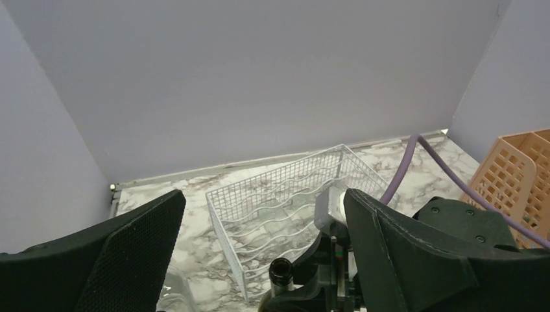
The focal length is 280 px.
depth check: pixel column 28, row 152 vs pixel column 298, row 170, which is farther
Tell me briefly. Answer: Pixel column 298, row 170.
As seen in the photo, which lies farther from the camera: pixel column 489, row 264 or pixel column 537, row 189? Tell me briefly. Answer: Looks like pixel column 537, row 189.
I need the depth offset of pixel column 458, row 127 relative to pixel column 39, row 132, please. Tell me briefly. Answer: Roughly 46.8 cm.
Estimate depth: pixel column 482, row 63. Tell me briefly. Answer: 89.1 cm.
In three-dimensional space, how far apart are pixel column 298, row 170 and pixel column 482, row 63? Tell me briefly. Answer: ~68.3 cm
